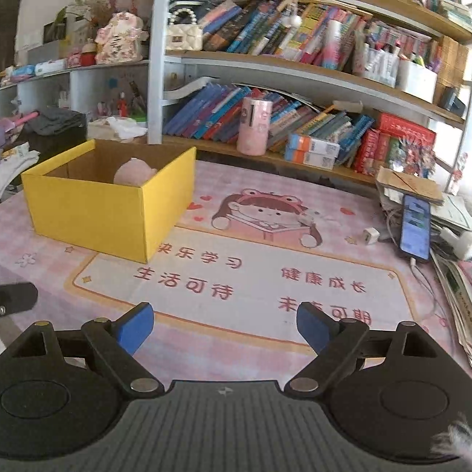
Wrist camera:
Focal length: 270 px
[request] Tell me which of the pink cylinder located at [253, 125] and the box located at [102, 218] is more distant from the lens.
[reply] pink cylinder
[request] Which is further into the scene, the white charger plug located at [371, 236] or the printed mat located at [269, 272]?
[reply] white charger plug
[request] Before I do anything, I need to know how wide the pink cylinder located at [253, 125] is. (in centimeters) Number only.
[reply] 8.4
